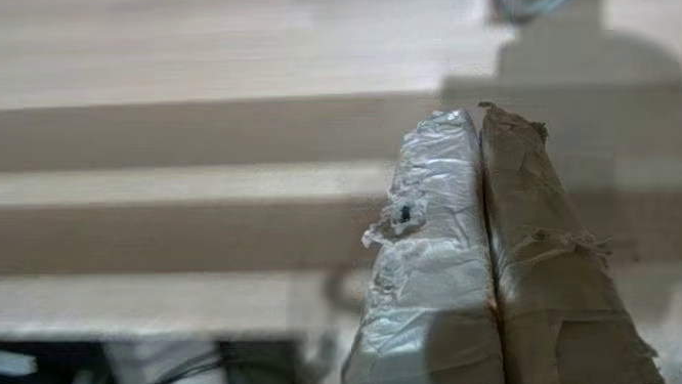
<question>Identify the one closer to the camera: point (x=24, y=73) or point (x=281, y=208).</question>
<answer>point (x=281, y=208)</answer>
